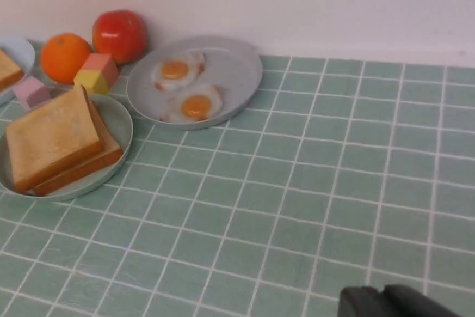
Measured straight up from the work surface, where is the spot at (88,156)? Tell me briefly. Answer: It's 32 millimetres up.
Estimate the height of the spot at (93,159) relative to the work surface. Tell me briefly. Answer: It's 26 millimetres up.
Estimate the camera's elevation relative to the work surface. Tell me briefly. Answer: The camera is at 425 millimetres.
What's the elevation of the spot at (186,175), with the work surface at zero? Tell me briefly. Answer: It's 0 millimetres up.
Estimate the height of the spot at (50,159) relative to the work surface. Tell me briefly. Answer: It's 44 millimetres up.
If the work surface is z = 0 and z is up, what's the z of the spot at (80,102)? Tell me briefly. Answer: It's 54 millimetres up.
